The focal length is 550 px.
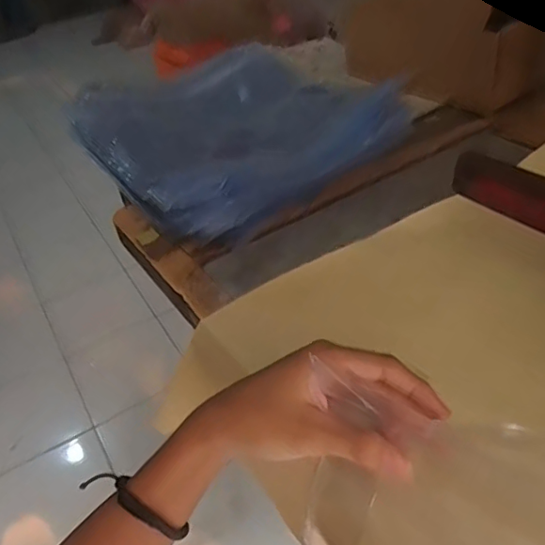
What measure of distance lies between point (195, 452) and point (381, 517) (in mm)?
114

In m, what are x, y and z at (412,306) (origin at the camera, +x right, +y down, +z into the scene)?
(0.115, 0.028, 0.452)

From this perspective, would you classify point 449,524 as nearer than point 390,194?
Yes

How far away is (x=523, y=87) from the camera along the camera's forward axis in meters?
0.680

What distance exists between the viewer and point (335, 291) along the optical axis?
1.521 feet

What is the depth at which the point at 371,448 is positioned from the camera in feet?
0.990

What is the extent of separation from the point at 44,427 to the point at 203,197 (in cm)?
116.2

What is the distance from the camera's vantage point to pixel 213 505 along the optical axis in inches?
48.27

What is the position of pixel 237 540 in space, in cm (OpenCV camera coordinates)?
(-7.4, 56.5, 115.3)

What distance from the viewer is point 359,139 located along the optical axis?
0.566 meters

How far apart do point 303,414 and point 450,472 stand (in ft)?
0.288

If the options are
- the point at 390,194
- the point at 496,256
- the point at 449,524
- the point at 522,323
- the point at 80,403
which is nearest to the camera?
the point at 449,524

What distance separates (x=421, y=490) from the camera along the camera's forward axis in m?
0.309

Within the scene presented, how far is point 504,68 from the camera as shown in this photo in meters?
0.667

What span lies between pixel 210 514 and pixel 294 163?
0.945 metres

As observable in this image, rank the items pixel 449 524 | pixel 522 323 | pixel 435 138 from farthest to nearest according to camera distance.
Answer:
1. pixel 435 138
2. pixel 522 323
3. pixel 449 524

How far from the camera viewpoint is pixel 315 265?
1.578 ft

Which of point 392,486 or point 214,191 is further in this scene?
point 214,191

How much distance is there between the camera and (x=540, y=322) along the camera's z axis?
16.46 inches

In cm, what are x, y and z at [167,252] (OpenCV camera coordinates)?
(-10.4, -2.0, 54.4)

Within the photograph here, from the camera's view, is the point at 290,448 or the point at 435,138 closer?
the point at 290,448

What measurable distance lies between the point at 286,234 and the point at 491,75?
350 millimetres

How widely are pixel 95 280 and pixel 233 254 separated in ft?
5.321
